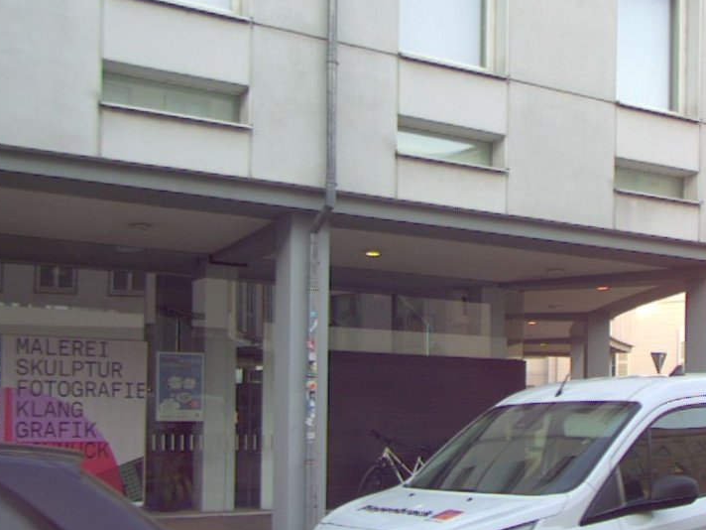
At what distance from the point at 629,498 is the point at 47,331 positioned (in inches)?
346

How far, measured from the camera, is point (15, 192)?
10.4m

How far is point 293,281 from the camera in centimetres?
1077

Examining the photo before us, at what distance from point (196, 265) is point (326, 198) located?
347cm

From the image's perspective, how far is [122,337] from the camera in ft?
41.3

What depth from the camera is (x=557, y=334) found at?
1040 inches

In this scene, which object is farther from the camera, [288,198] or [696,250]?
[696,250]

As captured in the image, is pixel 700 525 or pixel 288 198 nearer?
pixel 700 525

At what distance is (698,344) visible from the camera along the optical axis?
533 inches

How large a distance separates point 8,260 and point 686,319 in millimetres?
9954

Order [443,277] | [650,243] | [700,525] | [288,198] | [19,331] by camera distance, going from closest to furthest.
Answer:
1. [700,525]
2. [288,198]
3. [19,331]
4. [650,243]
5. [443,277]

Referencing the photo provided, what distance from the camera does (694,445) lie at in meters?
5.79

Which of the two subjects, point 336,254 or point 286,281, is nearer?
point 286,281

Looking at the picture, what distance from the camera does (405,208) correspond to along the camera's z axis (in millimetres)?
11244

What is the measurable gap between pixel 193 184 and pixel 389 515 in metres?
5.75

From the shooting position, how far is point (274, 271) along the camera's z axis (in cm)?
1093

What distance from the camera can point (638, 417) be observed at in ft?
17.8

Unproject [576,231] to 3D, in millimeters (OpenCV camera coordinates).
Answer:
(2837, -397, 12325)

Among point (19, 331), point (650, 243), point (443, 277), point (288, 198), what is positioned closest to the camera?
point (288, 198)

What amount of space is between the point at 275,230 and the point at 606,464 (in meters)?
6.48

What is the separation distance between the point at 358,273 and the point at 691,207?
5088 millimetres

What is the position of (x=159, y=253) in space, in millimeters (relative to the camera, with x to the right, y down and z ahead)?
(-2669, -118, 13914)

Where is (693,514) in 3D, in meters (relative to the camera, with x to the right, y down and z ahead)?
(1.96, 1.37, 5.38)
